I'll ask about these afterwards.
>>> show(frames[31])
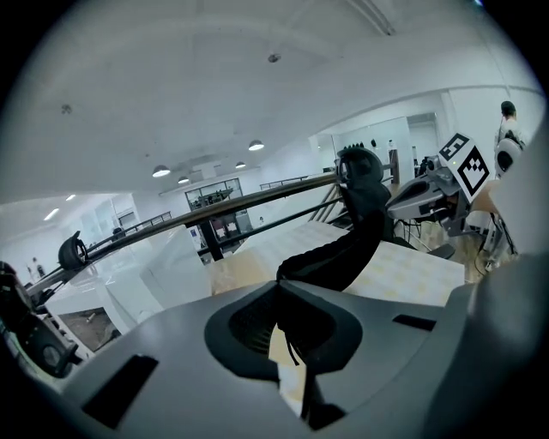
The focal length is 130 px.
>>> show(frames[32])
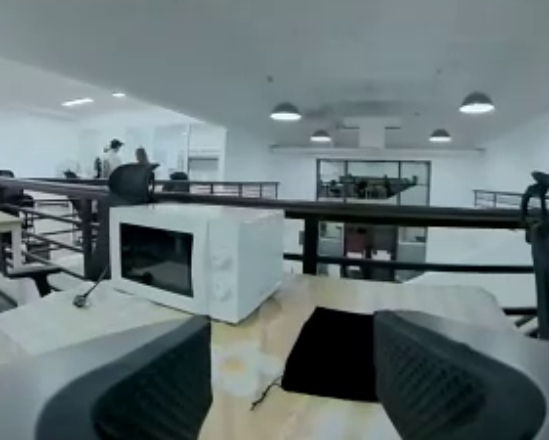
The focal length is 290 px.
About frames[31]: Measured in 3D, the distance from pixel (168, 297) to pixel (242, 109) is 419 centimeters.
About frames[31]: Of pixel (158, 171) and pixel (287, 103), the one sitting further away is pixel (287, 103).
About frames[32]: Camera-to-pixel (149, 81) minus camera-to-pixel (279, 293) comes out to 244 centimeters.
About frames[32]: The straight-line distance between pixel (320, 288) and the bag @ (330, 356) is 40 centimeters.
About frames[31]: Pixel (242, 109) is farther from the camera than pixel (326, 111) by 37 centimeters.
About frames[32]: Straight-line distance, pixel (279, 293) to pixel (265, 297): 10 centimeters.
